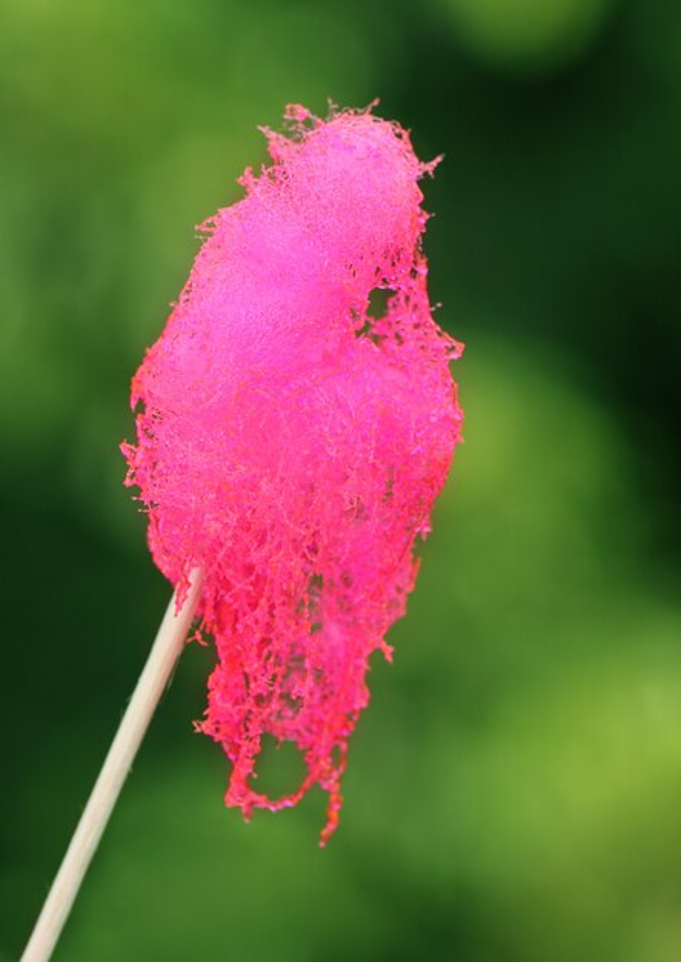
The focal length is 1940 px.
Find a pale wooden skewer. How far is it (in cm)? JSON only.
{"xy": [114, 773], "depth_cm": 31.9}
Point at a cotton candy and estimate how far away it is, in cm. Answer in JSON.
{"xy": [302, 438], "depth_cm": 33.5}
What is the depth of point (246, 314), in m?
0.329
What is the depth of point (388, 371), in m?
0.342
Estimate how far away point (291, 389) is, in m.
0.334
